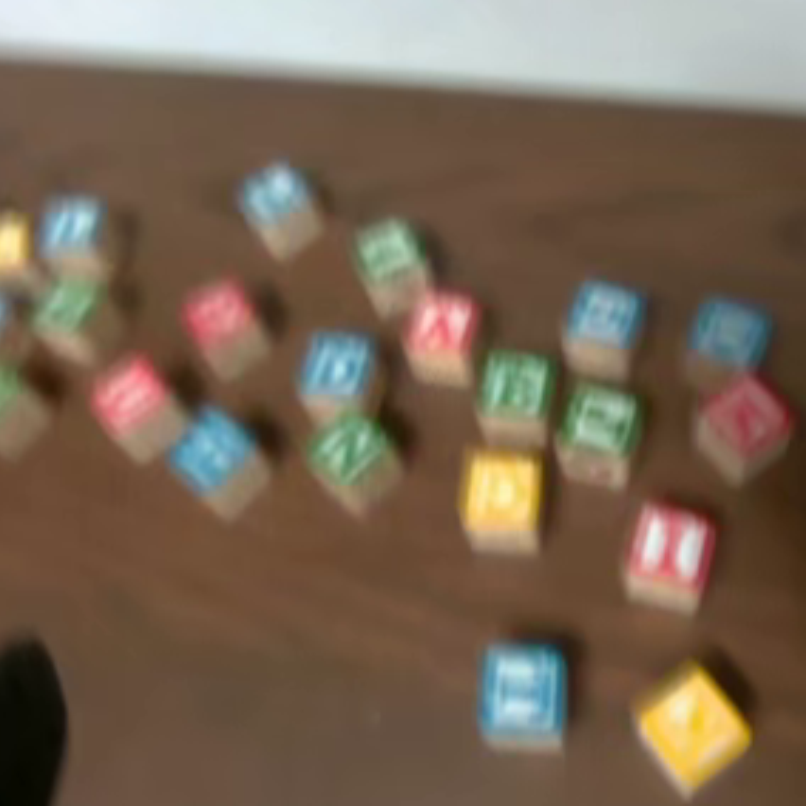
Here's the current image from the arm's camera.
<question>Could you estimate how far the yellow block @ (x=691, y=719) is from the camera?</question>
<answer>342 mm.</answer>
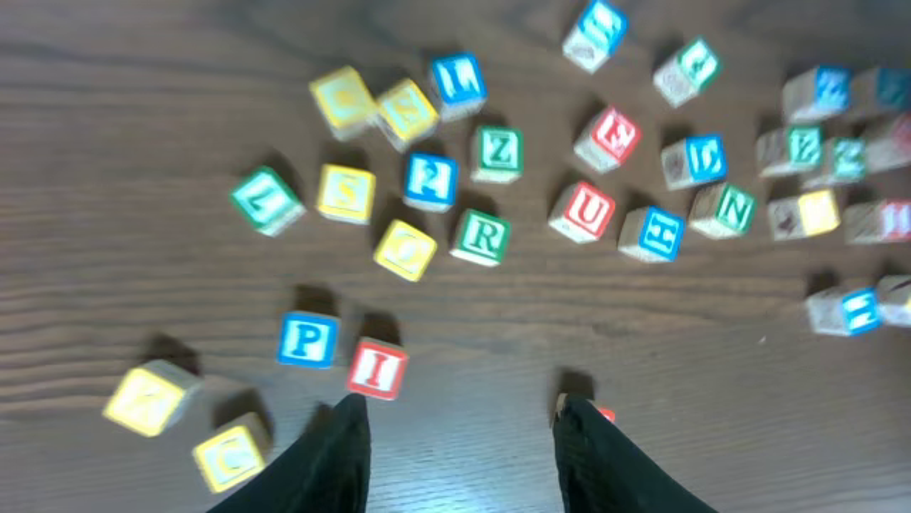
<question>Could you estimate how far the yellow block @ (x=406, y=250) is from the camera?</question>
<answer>295 mm.</answer>
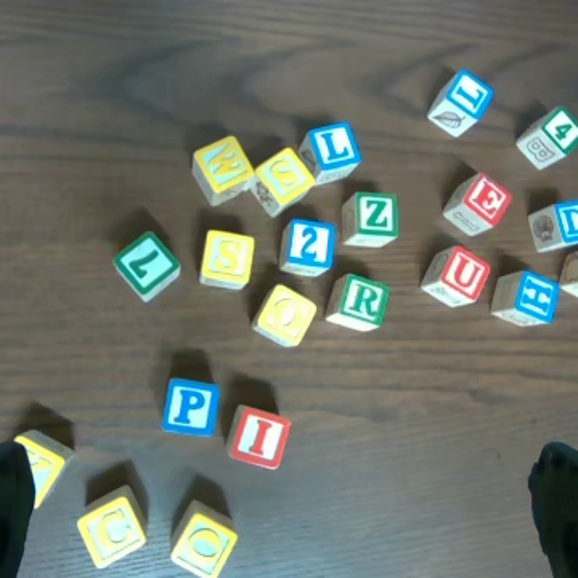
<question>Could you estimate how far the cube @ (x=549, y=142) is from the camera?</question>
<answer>393 mm.</answer>
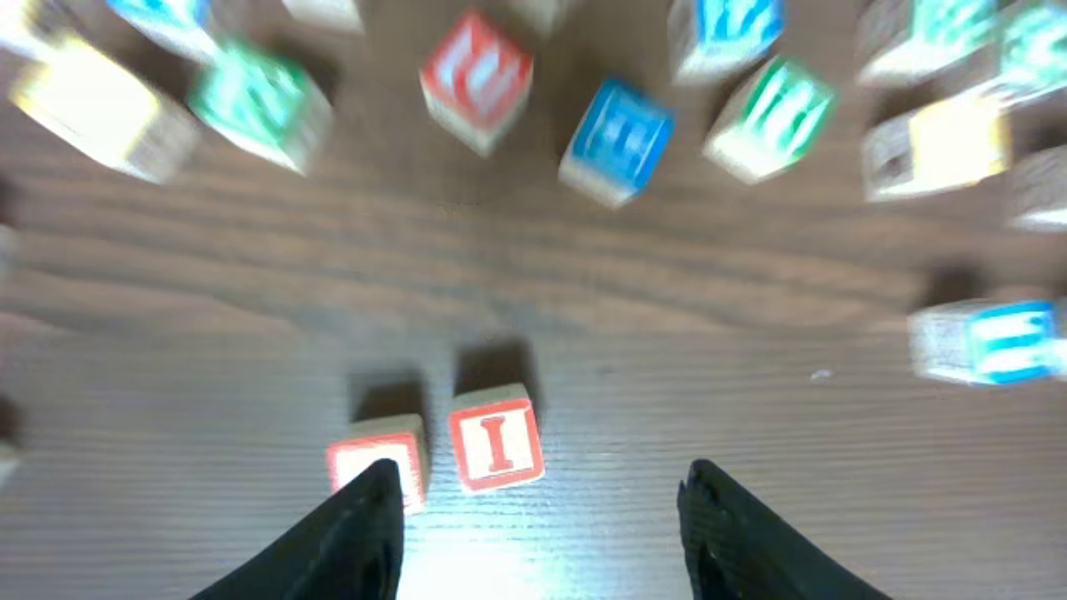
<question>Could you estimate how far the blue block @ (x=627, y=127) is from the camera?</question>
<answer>197 mm.</answer>
